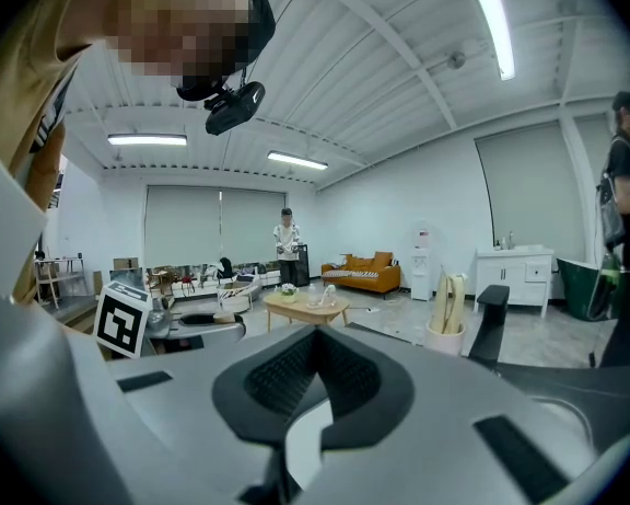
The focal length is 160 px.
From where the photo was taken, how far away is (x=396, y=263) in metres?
2.905

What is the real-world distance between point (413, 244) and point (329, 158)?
7.653ft

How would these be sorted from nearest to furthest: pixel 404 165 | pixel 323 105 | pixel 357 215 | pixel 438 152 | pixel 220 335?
pixel 220 335
pixel 323 105
pixel 438 152
pixel 404 165
pixel 357 215

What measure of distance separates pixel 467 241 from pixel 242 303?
360.9cm

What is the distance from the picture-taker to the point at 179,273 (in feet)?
10.092

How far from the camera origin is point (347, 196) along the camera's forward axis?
377.0 centimetres

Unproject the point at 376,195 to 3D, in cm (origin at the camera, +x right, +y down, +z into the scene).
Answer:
(126.4, -115.6, 313.5)

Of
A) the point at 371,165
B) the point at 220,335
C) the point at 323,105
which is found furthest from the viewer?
the point at 371,165

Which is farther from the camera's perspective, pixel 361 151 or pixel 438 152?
pixel 361 151

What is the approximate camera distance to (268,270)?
13.665 feet

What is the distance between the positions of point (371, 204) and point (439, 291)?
3291 mm

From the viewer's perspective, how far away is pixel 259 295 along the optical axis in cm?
338.1

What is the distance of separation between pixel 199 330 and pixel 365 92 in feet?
8.089

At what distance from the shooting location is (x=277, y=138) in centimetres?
207.1

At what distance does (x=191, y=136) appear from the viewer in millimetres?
1856

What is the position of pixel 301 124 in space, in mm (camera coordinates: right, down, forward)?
(-205, -1863, 2022)

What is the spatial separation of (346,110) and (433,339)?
2.543 meters

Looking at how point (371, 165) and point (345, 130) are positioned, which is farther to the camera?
point (371, 165)

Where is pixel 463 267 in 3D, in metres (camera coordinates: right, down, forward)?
(2.230, 0.258, 1.992)

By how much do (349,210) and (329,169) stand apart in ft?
3.626

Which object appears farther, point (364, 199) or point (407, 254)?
point (364, 199)

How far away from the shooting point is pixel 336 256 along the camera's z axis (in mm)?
3934

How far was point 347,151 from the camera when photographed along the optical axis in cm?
275.2
